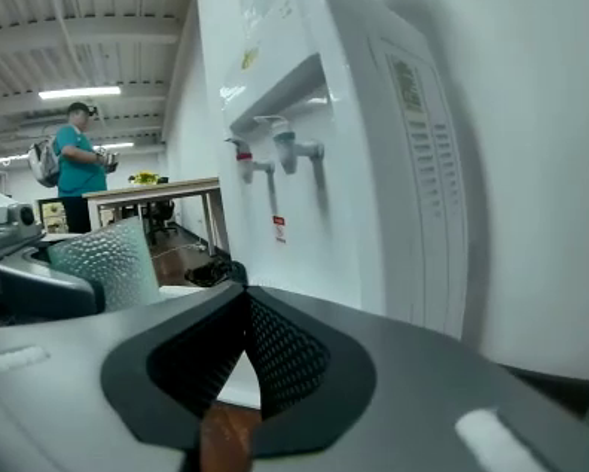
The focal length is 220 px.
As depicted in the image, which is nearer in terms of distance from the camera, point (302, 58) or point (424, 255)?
point (302, 58)

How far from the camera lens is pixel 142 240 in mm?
157

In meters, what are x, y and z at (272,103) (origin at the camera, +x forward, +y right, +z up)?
(0.280, -0.026, 0.185)

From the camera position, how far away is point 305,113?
0.265 m

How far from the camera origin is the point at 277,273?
1.376 ft

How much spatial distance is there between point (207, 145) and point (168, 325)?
2.258 metres

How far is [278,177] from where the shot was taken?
1.153ft

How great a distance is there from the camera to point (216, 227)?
2.269 metres

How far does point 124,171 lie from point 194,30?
3.557 meters

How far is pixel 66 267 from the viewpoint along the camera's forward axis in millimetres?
103

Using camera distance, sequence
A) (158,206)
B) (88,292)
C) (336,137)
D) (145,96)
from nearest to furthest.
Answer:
(88,292) < (336,137) < (145,96) < (158,206)

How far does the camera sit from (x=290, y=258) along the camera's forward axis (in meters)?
0.378

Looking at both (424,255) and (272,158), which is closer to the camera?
(424,255)

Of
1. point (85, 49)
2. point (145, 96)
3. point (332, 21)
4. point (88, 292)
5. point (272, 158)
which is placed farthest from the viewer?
point (145, 96)

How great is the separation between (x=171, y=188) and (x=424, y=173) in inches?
55.55

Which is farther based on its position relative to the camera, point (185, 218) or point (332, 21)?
point (185, 218)

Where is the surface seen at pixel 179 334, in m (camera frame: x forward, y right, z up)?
(0.065, -0.034, -0.032)

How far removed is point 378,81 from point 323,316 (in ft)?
0.748

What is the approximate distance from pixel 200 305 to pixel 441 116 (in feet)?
1.313

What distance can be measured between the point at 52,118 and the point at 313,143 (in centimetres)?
562.1

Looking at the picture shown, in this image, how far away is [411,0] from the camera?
368mm

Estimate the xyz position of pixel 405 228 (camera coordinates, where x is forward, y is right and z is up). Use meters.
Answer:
(0.232, 0.115, 0.004)

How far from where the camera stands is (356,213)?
21.5 cm
